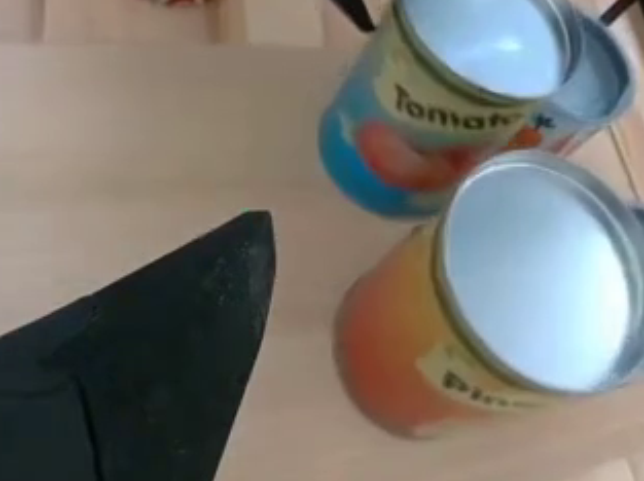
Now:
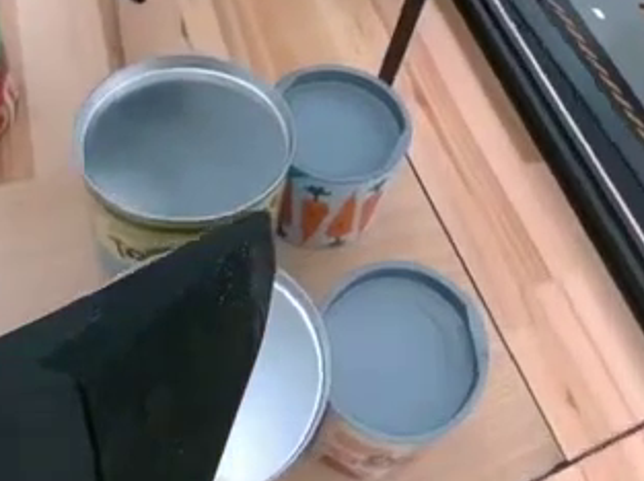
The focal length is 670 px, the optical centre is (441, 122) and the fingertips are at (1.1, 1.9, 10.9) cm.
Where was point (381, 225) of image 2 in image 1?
[582, 159]
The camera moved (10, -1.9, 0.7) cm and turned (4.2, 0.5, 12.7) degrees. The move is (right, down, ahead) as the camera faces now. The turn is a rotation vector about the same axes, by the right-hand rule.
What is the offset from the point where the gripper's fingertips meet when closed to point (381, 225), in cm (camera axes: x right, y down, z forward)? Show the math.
In image 1: (582, 159)
Lens distortion: small
Without the rotation = (582, 159) rotated by (-4.2, -0.5, -12.7) degrees = (587, 177)
Parallax in x = 587 - 381 = 206 px
Pixels from centre = 587 - 441 = 146 px
Depth = (focal length × move right - pixels from centre × move ahead) / parallax = (670 × 10 - 146 × 0.7) / 206 = (6700 - 102.2) / 206 = 6597.8 / 206 = 32.0 cm
Right of the camera = (x - centre x) × depth / focal length = (381 - 441) × 32.0 / 670 = -2.9 cm
Down from the camera = (y - centre y) × depth / focal length = (225 - 122) × 32.0 / 670 = 4.9 cm
Offset = (right, down, depth) - fingertips = (-2.9, 4.9, 32.0) - (1.1, 1.9, 10.9) = (-4.0, 3.0, 21.1) cm
Between the fingers? no
